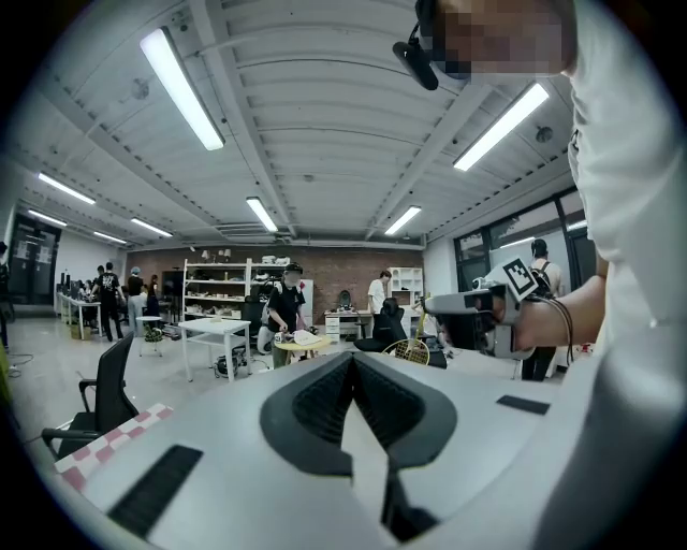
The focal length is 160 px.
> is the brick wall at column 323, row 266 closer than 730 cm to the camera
Yes
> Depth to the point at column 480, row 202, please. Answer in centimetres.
Its depth is about 254 cm.
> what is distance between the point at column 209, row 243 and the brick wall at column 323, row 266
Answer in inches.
I get 141 in.
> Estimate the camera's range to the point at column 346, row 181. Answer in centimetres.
Somewhere near 232 cm.
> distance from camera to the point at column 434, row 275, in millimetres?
4273 mm from the camera.
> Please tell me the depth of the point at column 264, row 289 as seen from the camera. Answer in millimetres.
That's 3772 mm.
